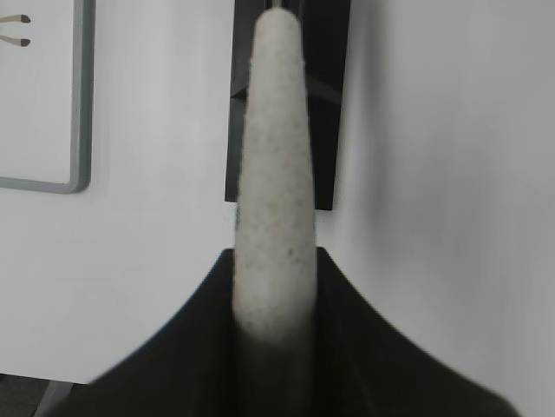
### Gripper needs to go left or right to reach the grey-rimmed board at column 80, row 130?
Left

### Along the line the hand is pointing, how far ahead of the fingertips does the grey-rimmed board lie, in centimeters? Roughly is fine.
~20 cm

